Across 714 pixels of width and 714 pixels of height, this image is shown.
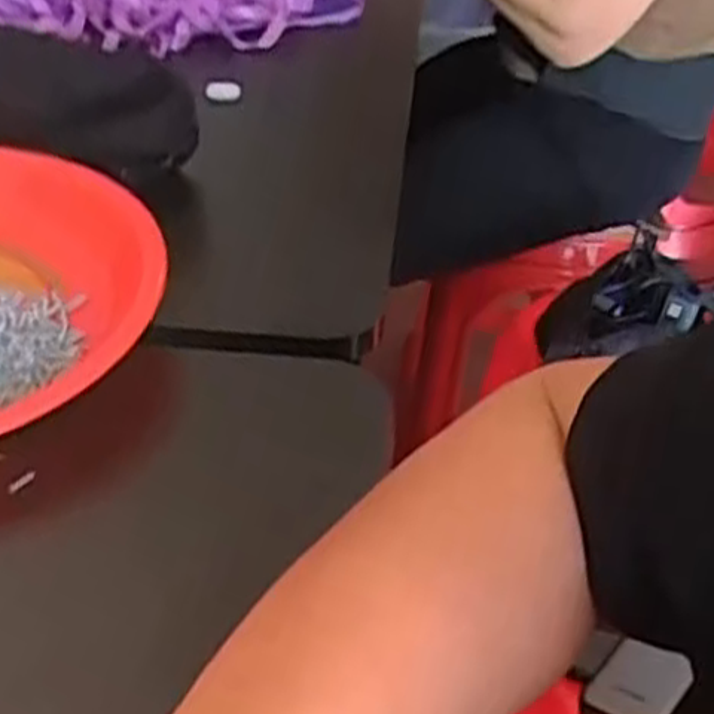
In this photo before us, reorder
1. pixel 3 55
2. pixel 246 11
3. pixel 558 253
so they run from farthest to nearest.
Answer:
pixel 558 253, pixel 246 11, pixel 3 55

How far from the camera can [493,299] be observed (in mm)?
1284

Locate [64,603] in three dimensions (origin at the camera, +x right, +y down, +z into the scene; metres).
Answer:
(-0.139, 0.118, 0.495)

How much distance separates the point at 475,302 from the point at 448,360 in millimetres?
106

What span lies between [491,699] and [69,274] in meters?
0.32

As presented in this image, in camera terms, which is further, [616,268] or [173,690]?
[616,268]

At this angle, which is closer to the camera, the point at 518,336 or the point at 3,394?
the point at 3,394

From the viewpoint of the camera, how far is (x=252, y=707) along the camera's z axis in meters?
0.24

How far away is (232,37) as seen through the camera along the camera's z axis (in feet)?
2.59

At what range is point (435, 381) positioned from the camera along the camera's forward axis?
138.7 cm

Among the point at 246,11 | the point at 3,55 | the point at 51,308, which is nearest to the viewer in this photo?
the point at 51,308

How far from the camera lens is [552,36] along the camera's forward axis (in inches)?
40.29

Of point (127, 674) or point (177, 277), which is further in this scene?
point (177, 277)

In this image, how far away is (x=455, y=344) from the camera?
52.57 inches

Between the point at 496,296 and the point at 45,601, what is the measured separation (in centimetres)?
86.9

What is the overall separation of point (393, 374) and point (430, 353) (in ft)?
0.18

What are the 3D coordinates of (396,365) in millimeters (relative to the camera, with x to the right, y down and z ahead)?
(51, 12, 1340)

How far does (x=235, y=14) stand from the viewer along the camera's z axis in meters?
0.79

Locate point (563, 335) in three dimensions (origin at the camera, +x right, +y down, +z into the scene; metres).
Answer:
(0.189, -0.019, 0.964)

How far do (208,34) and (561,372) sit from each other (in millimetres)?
520

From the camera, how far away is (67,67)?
631 millimetres

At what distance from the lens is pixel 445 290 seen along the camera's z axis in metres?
1.25

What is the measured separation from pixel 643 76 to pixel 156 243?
739 millimetres
